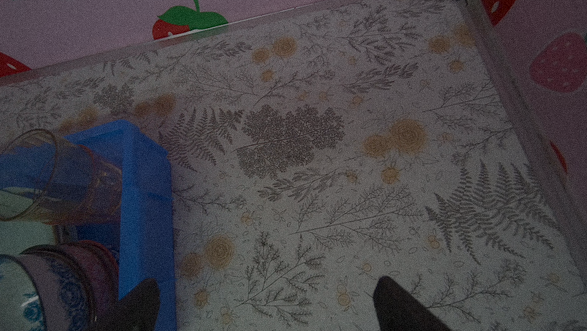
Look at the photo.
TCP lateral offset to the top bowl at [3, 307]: Left 197 mm
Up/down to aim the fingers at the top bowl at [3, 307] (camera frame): Down
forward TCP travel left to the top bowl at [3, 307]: 46 mm
